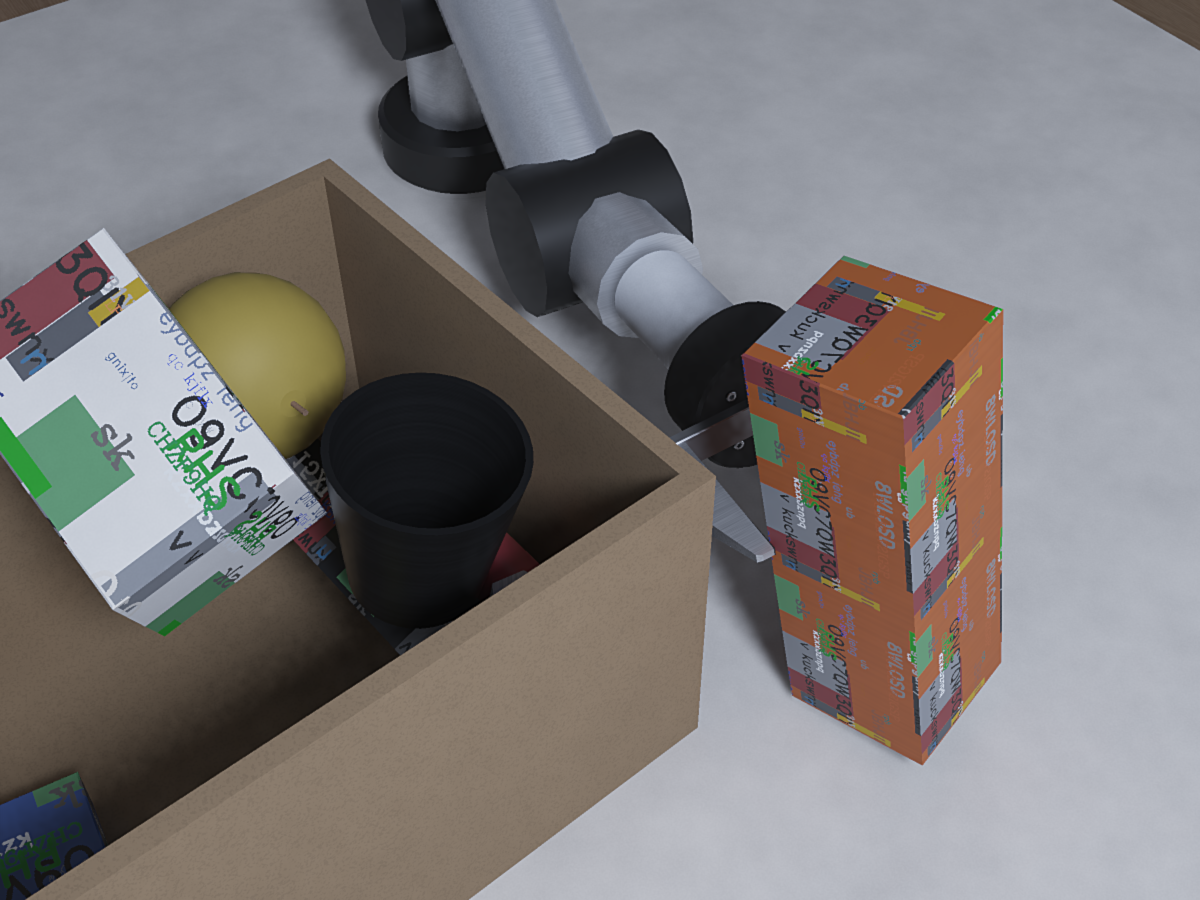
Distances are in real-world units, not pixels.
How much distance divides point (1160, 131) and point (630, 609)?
0.61 metres

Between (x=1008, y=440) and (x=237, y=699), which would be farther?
(x=1008, y=440)

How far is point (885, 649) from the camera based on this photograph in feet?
2.07

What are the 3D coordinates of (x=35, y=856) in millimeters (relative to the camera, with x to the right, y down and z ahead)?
(-228, 165, 628)

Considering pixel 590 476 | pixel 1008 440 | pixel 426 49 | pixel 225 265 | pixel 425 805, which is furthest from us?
pixel 426 49

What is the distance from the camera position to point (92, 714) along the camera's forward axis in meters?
0.71

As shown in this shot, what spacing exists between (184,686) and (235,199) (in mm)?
369

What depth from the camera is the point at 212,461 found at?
551 millimetres

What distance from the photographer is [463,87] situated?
93.7 centimetres

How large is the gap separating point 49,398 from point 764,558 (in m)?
0.28

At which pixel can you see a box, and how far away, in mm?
[137, 441], 553 mm

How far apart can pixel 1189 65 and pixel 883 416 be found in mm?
660

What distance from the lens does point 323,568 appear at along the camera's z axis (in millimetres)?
660

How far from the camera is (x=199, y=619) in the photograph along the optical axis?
0.74 m

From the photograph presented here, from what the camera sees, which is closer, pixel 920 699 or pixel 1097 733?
pixel 920 699

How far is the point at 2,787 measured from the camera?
2.235 feet

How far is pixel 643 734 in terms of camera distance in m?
0.67

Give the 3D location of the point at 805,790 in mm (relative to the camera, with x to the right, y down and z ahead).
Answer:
(90, 149, 681)
